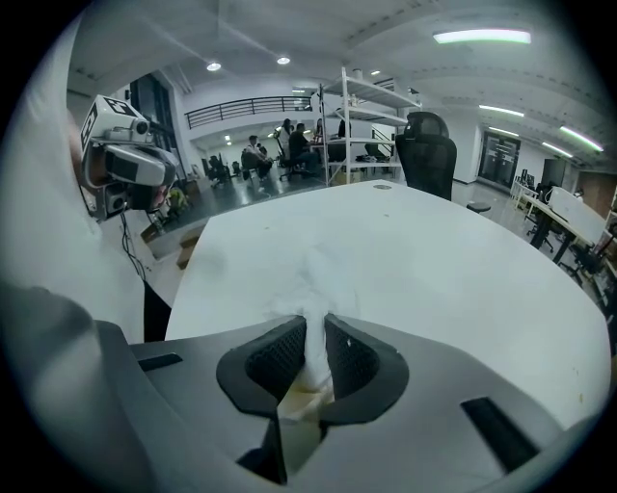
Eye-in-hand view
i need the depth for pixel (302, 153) roughly 308.3 centimeters
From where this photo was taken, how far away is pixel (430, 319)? roughly 10.1 centimeters
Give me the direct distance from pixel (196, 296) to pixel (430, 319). roughly 25.2 centimeters
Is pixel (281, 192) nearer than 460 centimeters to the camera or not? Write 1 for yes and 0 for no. 1
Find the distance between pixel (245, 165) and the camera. roughly 334.1 centimeters
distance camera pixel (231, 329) roughly 11.5 centimeters
